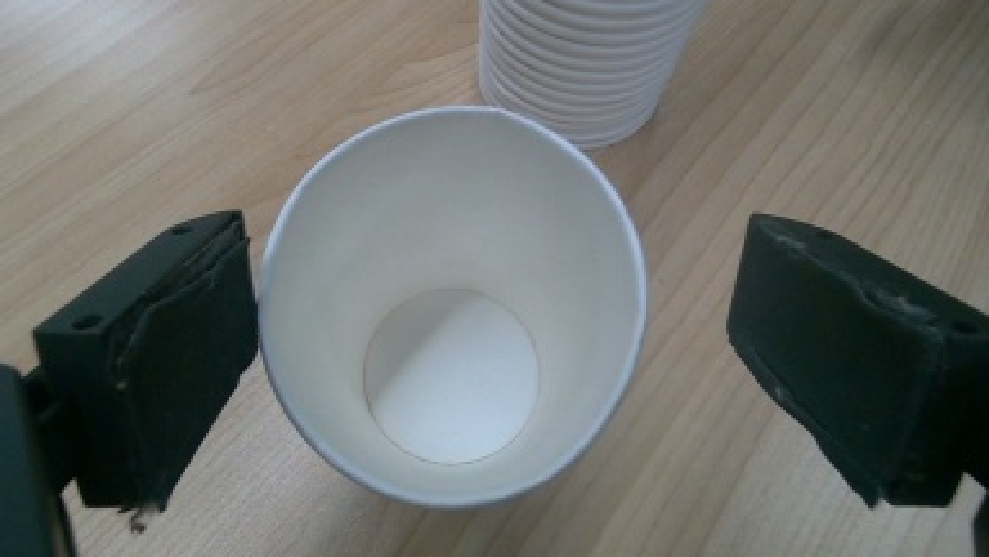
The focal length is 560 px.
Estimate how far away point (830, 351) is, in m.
0.075
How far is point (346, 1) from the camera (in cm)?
24.4
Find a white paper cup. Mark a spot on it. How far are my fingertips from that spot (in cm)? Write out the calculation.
Where the fingertips would meet: at (508, 257), depth ≈ 11.2 cm
White paper cup: at (452, 300), depth ≈ 18.3 cm
Forward = object depth - fingertip depth = 18.3 - 11.2 = 7.1 cm
Right of the fingertips ≈ -1.2 cm
Down from the fingertips ≈ 1.5 cm
Straight-line distance = √(forward² + right² + down²) = √(7.1² + (-1.2)² + 1.5²) = 7.4 cm
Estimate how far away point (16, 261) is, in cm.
19.0
